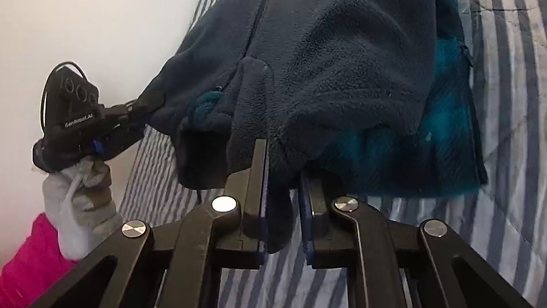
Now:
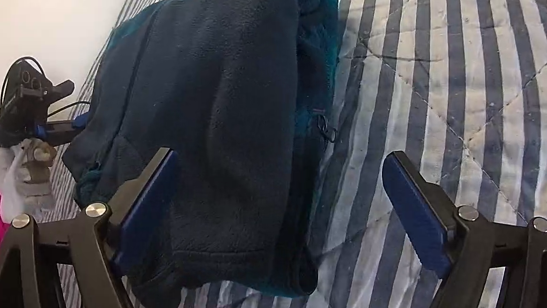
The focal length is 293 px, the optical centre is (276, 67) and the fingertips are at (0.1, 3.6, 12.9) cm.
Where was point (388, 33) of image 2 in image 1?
out of view
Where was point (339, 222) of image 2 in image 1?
[490, 131]
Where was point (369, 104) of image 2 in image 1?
[492, 43]
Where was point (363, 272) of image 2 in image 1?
[516, 166]
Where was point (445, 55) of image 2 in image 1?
[536, 5]
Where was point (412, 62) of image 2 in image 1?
[515, 12]
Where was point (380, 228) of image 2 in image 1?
[522, 128]
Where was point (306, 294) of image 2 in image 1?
[478, 194]
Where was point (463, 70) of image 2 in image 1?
out of view
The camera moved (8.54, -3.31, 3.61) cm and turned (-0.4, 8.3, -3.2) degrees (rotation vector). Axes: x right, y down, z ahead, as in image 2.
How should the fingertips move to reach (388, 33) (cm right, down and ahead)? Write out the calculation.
Same point in image 1: out of view, so can't triangulate
Depth by eye ≈ 18.5 cm
Right of the camera ≈ 7.5 cm
Down from the camera ≈ -2.3 cm
Offset = (right, down, depth) − fingertips = (7.5, -2.3, 18.5) − (0.1, 3.6, 12.9) = (7.4, -5.9, 5.6) cm
If I closed now, would that point be between the fingertips? no
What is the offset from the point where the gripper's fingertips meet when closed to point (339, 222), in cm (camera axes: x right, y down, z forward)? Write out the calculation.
Same point in image 1: (490, 131)
Lens distortion: too large to triangulate
Depth by eye ≈ 13.8 cm
Right of the camera ≈ 3.4 cm
Down from the camera ≈ 8.3 cm
Offset = (right, down, depth) − fingertips = (3.4, 8.3, 13.8) − (0.1, 3.6, 12.9) = (3.3, 4.7, 0.9) cm
If I closed now, would that point be between the fingertips? no
